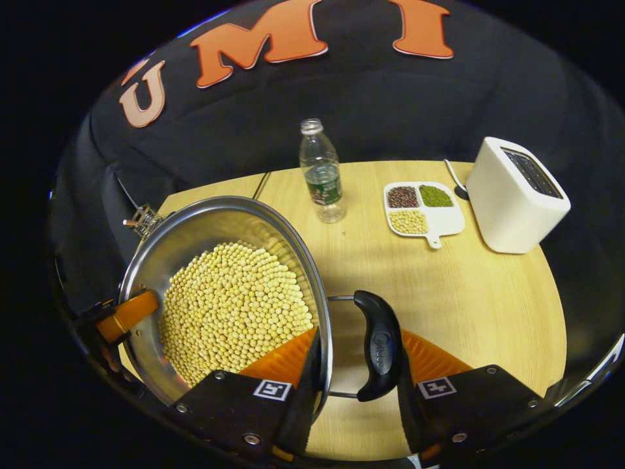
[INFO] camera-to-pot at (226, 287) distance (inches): 8
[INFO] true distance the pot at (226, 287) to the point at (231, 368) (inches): 4
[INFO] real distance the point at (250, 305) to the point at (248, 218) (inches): 4
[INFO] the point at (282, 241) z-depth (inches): 7
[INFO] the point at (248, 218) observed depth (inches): 8
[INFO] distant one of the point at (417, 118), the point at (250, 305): point at (417, 118)
